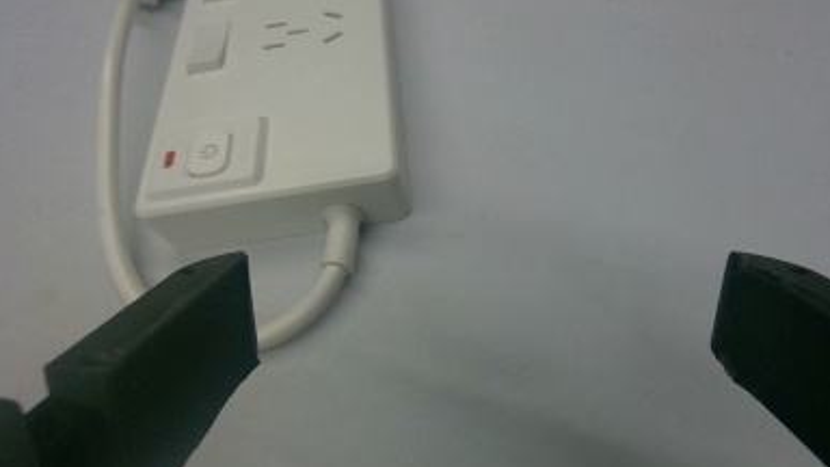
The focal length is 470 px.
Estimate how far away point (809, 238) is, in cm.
15.0
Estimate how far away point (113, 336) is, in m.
0.063
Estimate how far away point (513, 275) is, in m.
0.153
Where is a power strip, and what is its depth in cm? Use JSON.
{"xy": [275, 148], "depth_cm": 15.6}
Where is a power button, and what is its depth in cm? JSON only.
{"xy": [210, 145], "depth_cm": 15.6}
